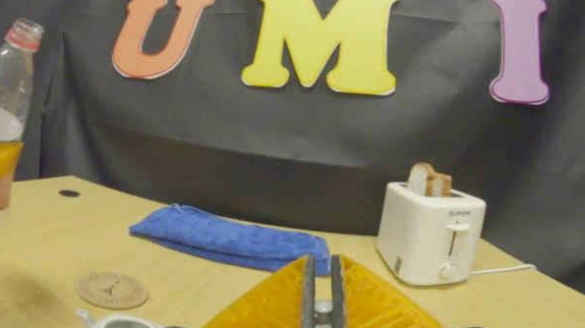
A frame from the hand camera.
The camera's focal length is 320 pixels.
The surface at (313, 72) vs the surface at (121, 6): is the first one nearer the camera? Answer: yes
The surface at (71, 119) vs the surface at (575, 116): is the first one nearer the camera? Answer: no
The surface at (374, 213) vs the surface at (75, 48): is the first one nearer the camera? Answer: yes
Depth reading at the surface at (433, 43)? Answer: It's roughly 0.572 metres from the lens.
